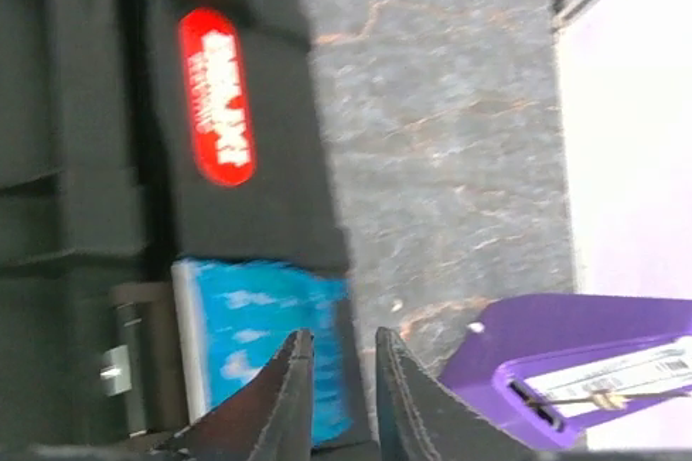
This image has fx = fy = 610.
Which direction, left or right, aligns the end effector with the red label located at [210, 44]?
left

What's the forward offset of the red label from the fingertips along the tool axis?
6.1 inches

